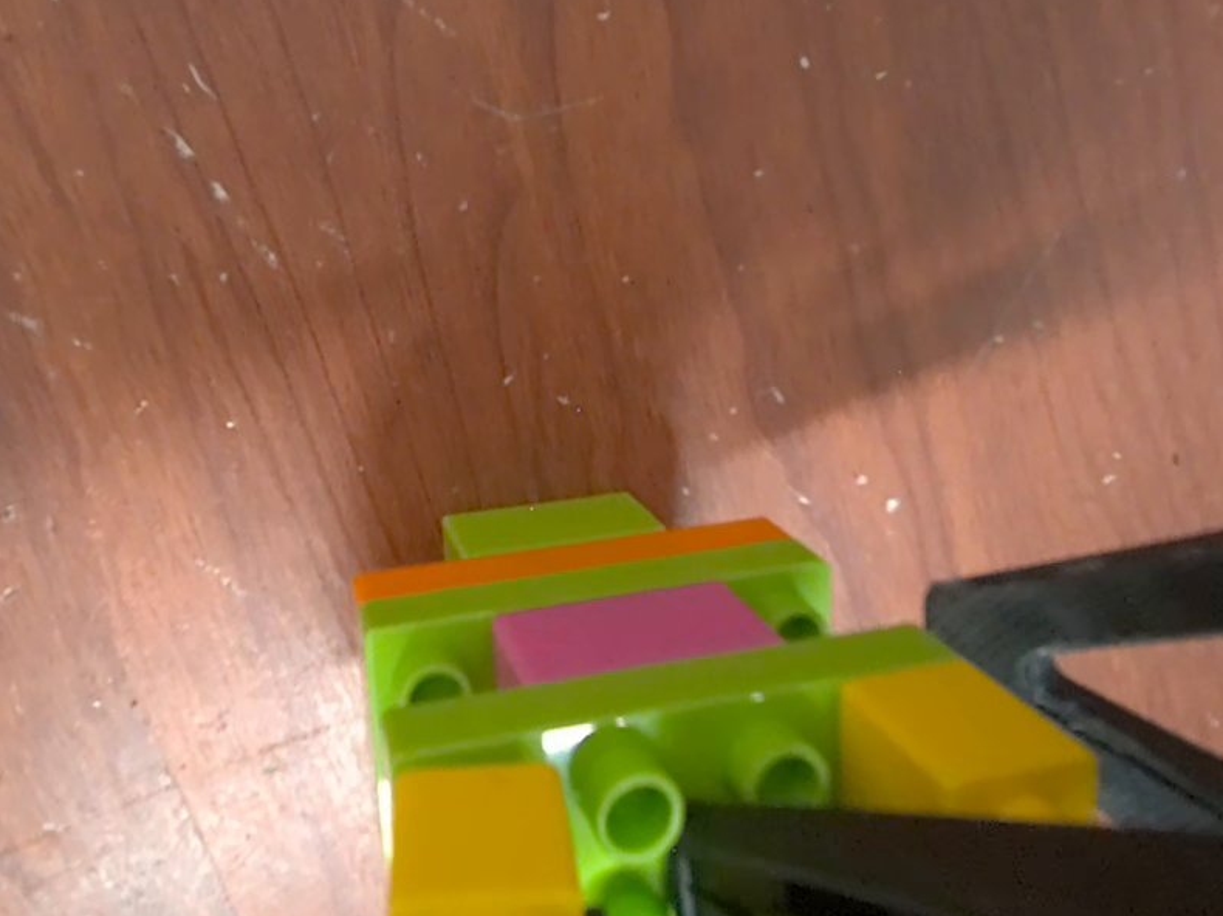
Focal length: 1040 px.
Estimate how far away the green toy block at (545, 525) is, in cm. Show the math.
Real span: about 3.3 cm
Edges: (444, 539), (648, 511)
Span in pixels = sqrt((648 - 444)^2 + (539 - 511)^2) = 206 px
Depth = focal length * real span / span in pixels = 1040 * 3.3 / 206 = 16.7 cm
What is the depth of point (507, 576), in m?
0.143
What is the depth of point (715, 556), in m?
0.144
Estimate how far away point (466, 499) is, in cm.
17.2
